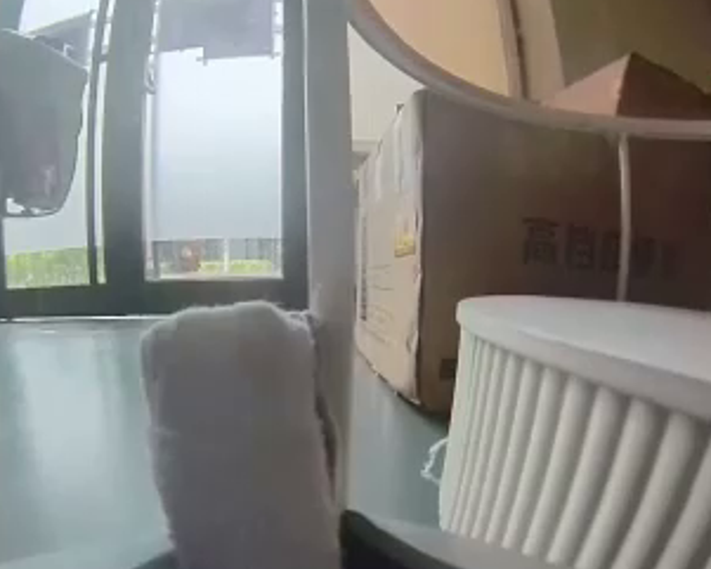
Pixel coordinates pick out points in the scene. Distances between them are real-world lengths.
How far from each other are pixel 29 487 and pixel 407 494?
0.410 m

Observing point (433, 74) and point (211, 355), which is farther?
point (433, 74)

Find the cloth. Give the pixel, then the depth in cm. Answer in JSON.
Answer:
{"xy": [246, 518], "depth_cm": 6.1}

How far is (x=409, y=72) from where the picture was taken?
356 millimetres

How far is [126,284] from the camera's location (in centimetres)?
136.0

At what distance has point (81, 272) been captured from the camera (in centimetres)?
132.7

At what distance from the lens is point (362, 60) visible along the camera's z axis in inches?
58.79

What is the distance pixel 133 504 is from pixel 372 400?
405 millimetres

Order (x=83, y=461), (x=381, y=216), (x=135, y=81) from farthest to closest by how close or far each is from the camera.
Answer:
(x=135, y=81)
(x=381, y=216)
(x=83, y=461)

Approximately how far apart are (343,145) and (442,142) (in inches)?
18.17

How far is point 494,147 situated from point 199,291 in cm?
126.8

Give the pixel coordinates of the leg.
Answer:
(320, 69)

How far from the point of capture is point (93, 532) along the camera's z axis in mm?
211

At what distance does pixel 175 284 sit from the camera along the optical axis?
1399 millimetres

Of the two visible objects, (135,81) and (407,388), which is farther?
(135,81)

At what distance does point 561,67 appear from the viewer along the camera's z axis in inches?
51.22

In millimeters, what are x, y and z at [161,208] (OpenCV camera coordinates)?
(-818, -347, 1392)

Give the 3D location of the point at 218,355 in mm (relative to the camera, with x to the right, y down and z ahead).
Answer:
(-27, 14, 65)

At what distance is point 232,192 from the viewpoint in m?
1.443
